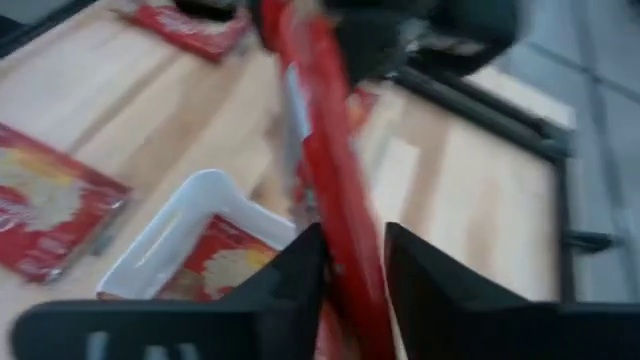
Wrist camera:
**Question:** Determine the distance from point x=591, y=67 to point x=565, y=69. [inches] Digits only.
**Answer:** 12.9

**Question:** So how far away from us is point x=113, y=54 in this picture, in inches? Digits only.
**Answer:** 16.1

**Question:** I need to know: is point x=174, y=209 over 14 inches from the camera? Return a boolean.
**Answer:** false

